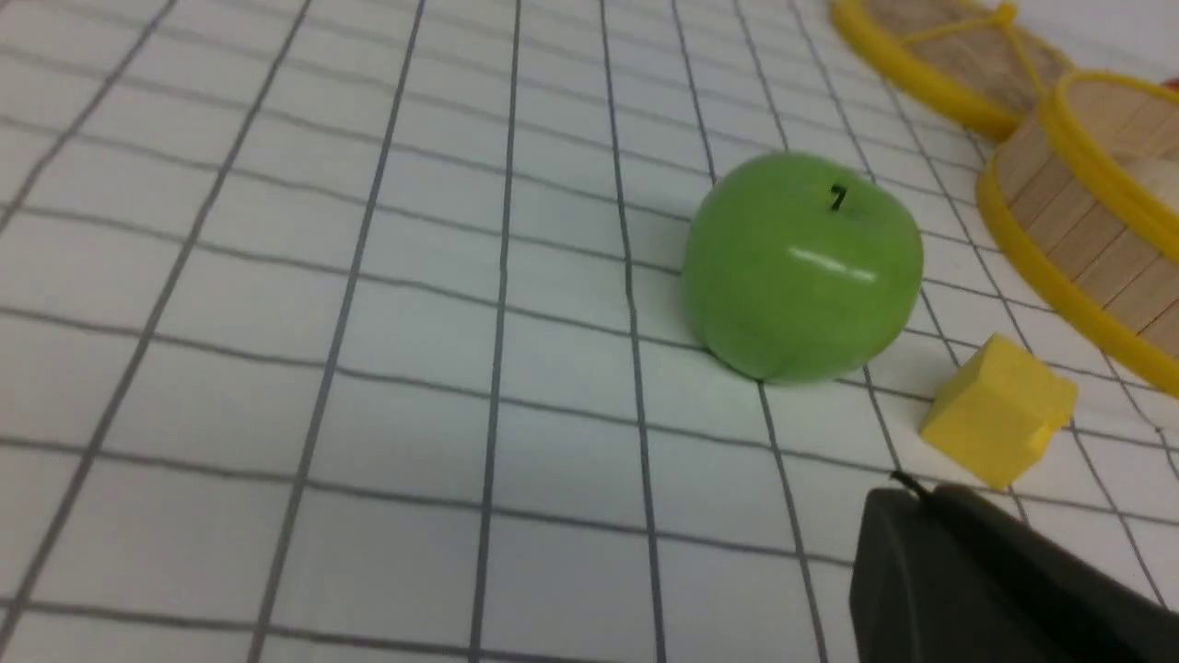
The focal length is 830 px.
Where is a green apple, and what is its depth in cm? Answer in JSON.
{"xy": [804, 259], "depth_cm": 25.3}
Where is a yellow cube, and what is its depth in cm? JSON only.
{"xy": [1005, 403], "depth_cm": 28.2}
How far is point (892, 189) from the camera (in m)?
0.435
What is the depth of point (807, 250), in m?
0.253
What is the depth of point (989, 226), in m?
0.438
